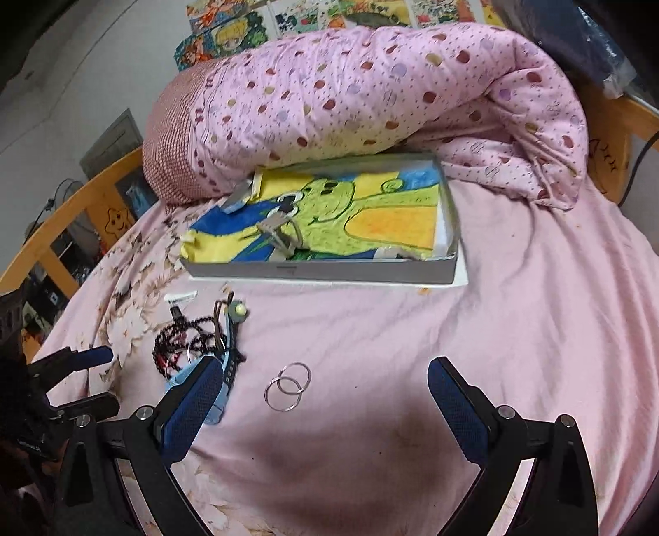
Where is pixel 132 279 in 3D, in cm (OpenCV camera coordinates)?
(-35.7, -1.5, 37.1)

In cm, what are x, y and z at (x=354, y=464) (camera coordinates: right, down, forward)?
(1.9, 11.0, 12.9)

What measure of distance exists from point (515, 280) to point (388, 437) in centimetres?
16.5

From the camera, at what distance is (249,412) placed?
6.89 inches

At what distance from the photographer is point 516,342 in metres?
0.14

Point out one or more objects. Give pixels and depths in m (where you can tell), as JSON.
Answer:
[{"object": "tray", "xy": [330, 270], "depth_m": 0.235}, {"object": "rings", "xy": [289, 385]}]

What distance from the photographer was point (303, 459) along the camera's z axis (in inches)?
5.50

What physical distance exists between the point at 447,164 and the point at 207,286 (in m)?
0.38

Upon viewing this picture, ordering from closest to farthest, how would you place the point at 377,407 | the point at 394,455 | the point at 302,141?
1. the point at 394,455
2. the point at 377,407
3. the point at 302,141

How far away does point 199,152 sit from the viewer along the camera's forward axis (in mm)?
378

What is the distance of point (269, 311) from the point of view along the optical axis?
0.804 feet

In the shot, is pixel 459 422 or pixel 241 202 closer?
pixel 459 422

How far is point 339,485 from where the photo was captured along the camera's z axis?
0.12 metres

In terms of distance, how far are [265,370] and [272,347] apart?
0.02 m

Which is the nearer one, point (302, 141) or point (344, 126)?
point (344, 126)

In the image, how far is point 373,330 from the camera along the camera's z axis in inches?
7.88

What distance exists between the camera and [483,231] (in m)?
0.23

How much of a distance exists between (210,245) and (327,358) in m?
0.26
